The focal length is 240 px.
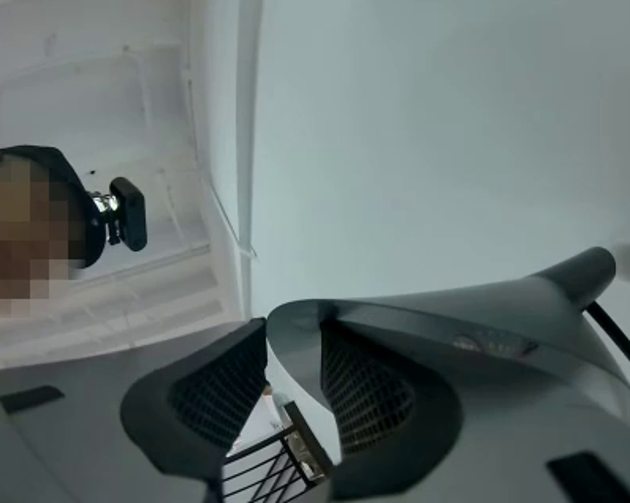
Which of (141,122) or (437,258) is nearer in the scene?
(437,258)

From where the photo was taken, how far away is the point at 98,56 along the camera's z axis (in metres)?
0.747

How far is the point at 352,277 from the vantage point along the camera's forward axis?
0.578 metres

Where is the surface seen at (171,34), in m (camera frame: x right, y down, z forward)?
(-0.841, -1.246, 0.886)

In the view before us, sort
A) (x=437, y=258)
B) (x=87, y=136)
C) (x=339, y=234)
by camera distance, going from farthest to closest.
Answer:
(x=87, y=136) > (x=339, y=234) > (x=437, y=258)

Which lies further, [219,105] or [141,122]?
[141,122]

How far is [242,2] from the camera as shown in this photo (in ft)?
1.399

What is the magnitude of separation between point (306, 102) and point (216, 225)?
1.631 metres

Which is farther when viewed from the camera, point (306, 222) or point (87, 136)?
point (87, 136)

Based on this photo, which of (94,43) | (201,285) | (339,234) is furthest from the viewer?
(201,285)

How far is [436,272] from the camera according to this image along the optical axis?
14.60 inches

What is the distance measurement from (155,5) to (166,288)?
136.43 inches

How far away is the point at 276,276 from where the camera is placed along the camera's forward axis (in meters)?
1.096

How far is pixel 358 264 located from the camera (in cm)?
54.1

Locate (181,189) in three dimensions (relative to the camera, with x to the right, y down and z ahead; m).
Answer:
(-1.276, -0.560, 2.011)

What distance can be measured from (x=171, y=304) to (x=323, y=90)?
158.13 inches

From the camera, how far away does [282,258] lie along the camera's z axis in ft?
3.096

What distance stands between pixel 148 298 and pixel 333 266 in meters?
3.602

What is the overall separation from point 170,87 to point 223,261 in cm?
156.4

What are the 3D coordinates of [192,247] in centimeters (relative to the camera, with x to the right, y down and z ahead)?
(-144.2, -0.7, 263.1)

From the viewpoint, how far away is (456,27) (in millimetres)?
185

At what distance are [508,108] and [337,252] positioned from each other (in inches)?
17.85

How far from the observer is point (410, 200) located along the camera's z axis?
0.361 metres
